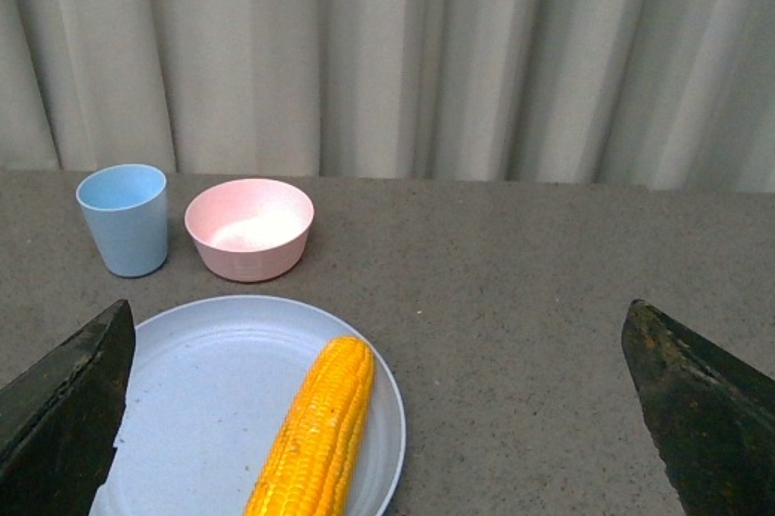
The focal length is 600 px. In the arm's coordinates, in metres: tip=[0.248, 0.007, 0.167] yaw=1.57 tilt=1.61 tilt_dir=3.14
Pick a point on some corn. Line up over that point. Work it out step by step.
Corn: pixel (315, 434)
Going straight down, the gripper lands: below the picture
Offset right in the picture ~ -0.016 m
Offset up in the picture ~ 0.160 m
Picture right, in the arm's axes = (cos(yaw), sin(yaw)) = (cos(1.57), sin(1.57)) = (0.001, 1.000)
Picture up, in the arm's axes = (-sin(yaw), cos(yaw)) = (-1.000, 0.001)
Move = offset right * picture right + offset up * picture up = -0.016 * (0.001, 1.000) + 0.160 * (-1.000, 0.001) = (-0.160, -0.016) m
New position = tip + move = (0.248, 0.007) + (-0.160, -0.016) = (0.088, -0.009) m
Distance to move = sqrt((-0.160)**2 + (-0.016)**2) = 0.161 m
Lined up already (within 0.02 m)? 0.161 >= 0.02, so no
